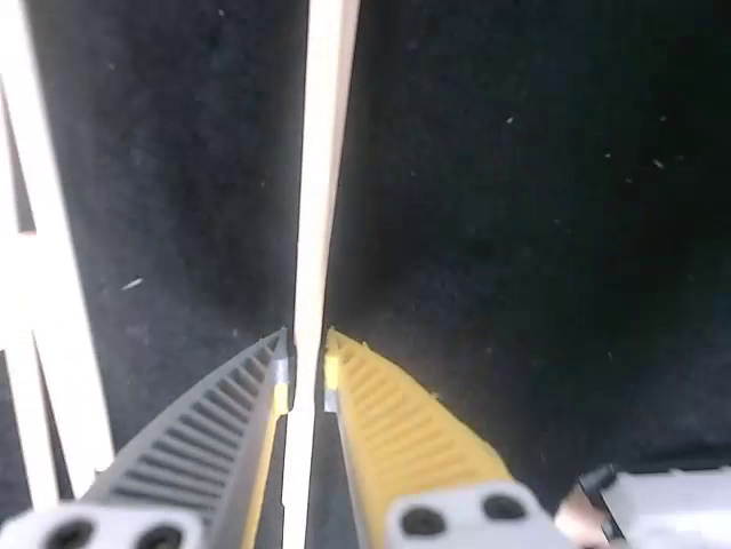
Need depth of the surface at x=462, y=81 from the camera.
110 millimetres
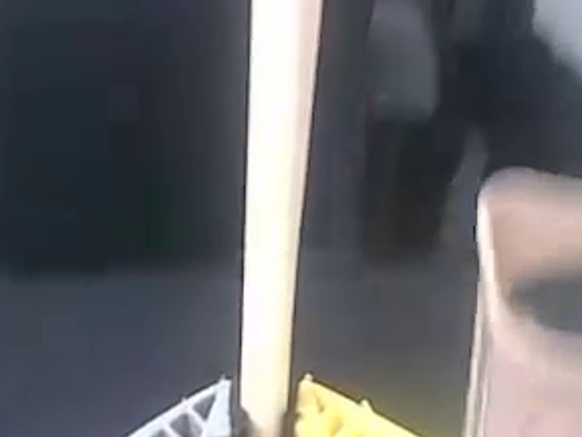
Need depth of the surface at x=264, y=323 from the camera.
123 millimetres
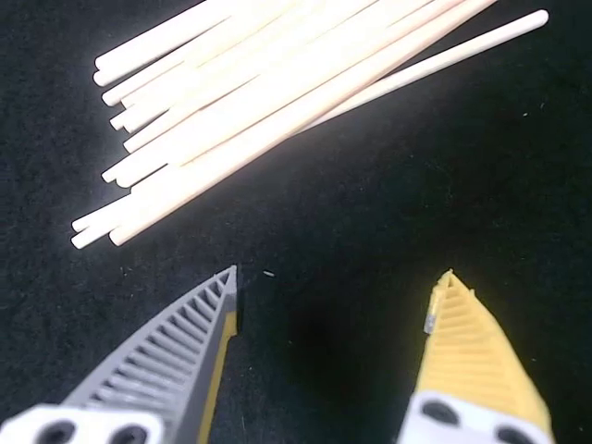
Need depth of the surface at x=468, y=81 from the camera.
166 millimetres
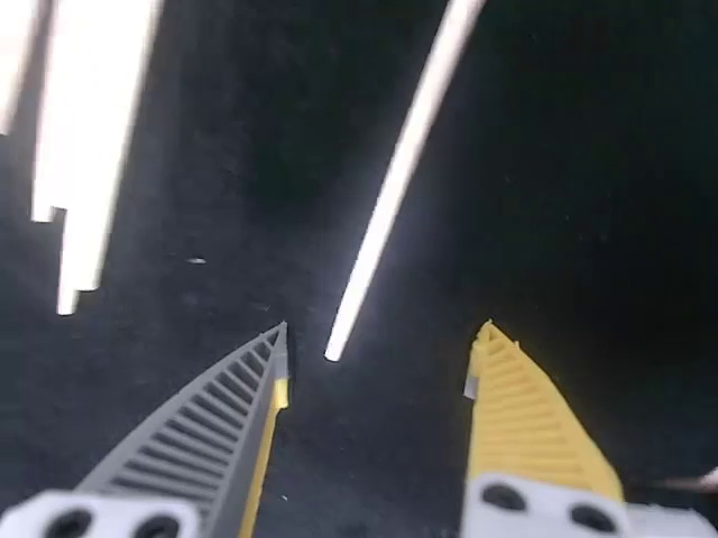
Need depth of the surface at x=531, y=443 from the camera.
87 millimetres
